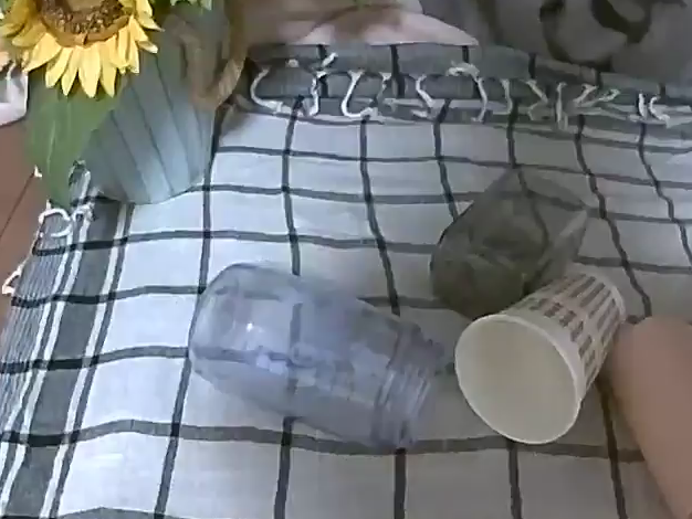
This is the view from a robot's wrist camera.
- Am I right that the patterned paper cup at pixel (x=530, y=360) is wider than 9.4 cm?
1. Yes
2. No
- 2
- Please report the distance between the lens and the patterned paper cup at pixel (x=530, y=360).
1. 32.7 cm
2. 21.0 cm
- 1
